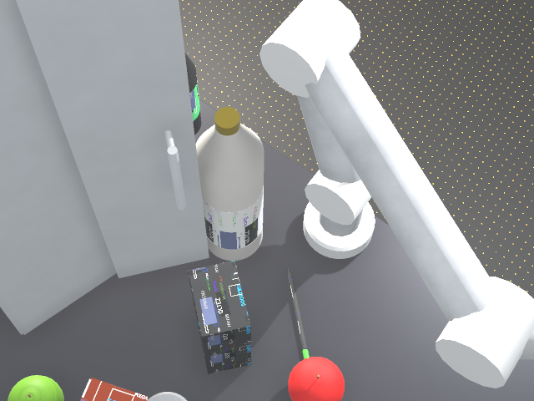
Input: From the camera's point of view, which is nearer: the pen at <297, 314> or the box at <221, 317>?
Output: The box, it seems.
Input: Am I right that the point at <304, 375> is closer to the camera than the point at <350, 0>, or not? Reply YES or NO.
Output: YES
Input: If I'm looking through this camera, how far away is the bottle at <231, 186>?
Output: I'd estimate 103.4 centimetres.
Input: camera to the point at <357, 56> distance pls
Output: I'd say 225.4 centimetres.
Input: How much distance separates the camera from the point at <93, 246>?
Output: About 111.5 centimetres.
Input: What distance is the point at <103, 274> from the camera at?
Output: It's about 119.4 centimetres away.
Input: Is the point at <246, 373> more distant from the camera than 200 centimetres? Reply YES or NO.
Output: NO
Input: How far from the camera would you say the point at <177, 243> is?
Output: Close to 116.2 centimetres.
